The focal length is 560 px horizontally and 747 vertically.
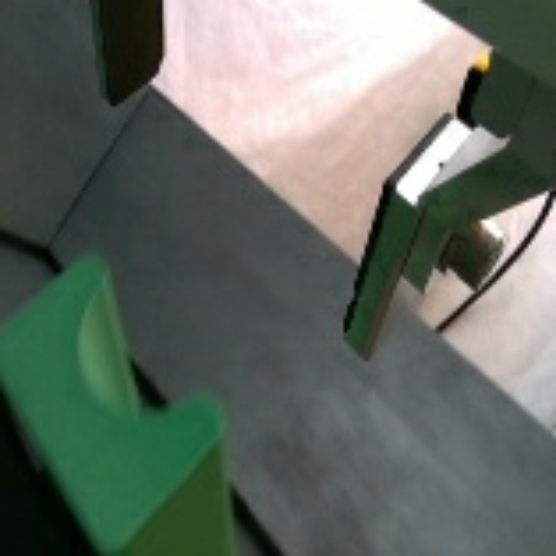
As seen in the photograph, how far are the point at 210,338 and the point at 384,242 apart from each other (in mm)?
307

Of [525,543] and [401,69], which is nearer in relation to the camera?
[525,543]

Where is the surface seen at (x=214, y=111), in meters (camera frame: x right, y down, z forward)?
(-0.076, -0.148, 0.658)

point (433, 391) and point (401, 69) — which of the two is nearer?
point (433, 391)

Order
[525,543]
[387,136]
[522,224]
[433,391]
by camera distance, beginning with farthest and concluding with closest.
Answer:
[387,136]
[522,224]
[433,391]
[525,543]

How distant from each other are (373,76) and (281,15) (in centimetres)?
13.3

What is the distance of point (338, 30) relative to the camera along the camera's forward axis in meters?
0.624

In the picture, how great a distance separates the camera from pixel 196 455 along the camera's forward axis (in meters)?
0.124

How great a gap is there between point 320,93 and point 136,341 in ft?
1.047

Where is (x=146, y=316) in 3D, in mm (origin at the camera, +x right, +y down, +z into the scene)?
(-100, 22, 416)

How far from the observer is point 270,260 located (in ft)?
1.544

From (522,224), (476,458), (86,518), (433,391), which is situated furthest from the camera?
(522,224)

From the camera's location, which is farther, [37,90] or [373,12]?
[373,12]

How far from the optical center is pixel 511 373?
1.705ft

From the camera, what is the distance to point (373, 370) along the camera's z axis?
0.420 metres

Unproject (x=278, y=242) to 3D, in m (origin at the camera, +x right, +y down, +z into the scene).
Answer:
(-0.001, -0.023, 0.484)

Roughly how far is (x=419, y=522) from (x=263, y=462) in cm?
10.0

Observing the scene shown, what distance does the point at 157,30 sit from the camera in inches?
5.99

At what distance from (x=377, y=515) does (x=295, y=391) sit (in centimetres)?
8.3

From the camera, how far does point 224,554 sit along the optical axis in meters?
0.166

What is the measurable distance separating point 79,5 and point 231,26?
0.216 metres

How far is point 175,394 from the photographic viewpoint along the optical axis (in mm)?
380

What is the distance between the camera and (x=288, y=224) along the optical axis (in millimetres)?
500
